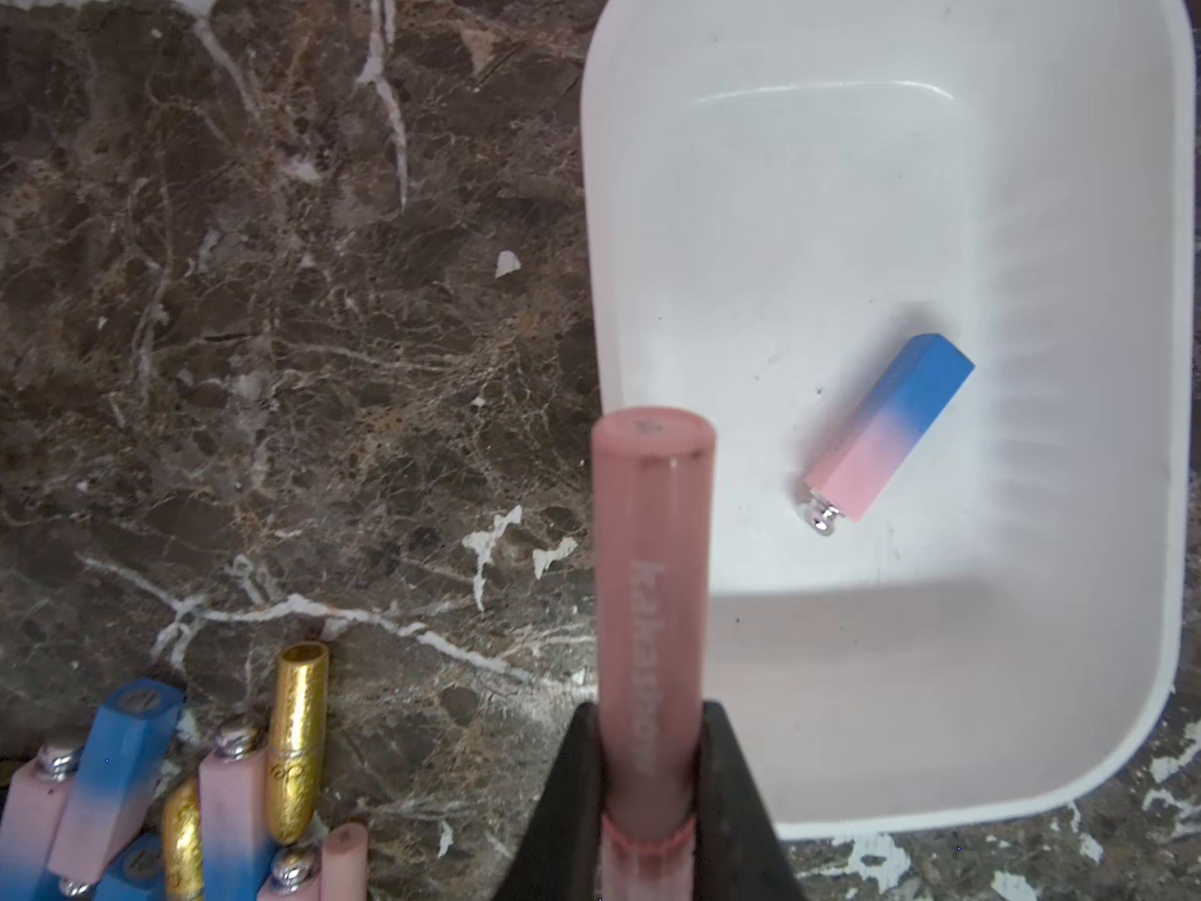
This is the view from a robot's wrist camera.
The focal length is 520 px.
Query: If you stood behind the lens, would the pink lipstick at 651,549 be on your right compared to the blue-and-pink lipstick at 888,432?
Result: No.
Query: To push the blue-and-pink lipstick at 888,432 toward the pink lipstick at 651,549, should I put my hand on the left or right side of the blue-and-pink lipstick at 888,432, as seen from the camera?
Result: Right.
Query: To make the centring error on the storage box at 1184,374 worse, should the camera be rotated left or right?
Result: Left.
